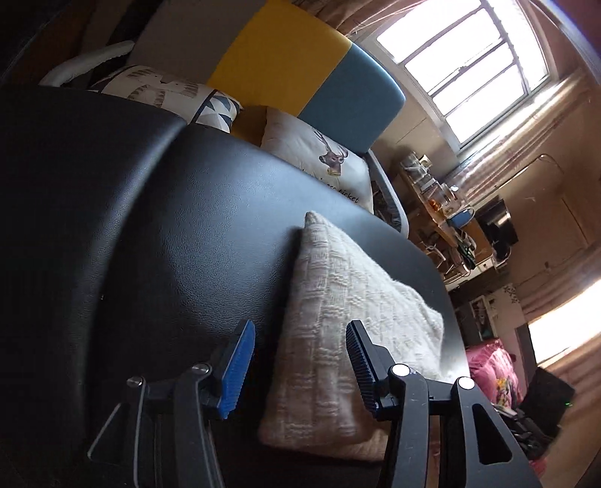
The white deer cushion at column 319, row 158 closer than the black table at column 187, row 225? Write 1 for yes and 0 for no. 0
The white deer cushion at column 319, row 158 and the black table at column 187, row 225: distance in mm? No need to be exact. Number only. 620
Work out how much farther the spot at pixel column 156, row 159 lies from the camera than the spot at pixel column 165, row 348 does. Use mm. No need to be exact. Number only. 79
